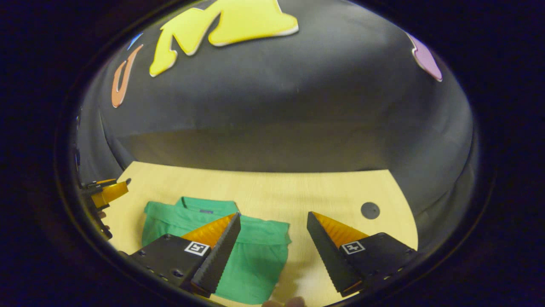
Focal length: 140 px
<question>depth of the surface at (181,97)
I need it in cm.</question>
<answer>23.1 cm from the camera.</answer>
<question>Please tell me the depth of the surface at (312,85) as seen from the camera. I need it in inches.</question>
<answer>Its depth is about 8.1 in.</answer>
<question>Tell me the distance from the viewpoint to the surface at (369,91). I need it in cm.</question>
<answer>About 19.1 cm.</answer>
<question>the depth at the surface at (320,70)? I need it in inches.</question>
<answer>About 7.1 in.</answer>
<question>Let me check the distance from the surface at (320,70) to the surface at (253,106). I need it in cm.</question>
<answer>roughly 15.2 cm</answer>
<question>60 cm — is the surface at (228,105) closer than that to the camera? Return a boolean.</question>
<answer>True</answer>
